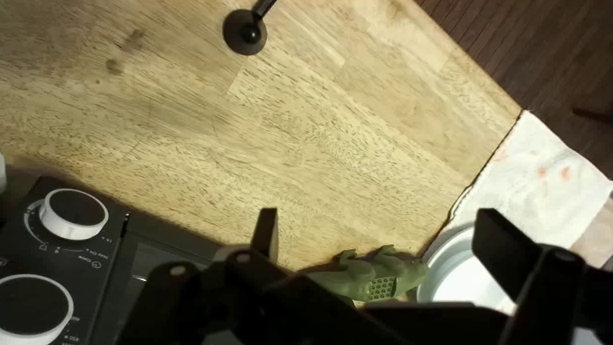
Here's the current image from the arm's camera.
(1) What is the distance between the camera and the point at column 604, row 89?
Solution: The point at column 604, row 89 sits about 181.5 cm away.
(2) Which would the camera see as farther away: the point at column 121, row 12 or the point at column 319, row 261?
Solution: The point at column 319, row 261 is farther.
(3) How far does the camera sit from the point at column 474, row 55?
Solution: Looks like 151.6 cm.
(4) Which is the more distant of the point at column 96, row 158 and the point at column 194, row 218?
Solution: Farther: the point at column 194, row 218
(5) Give me the depth of the point at column 468, row 38.
Solution: The depth is 147.4 cm.
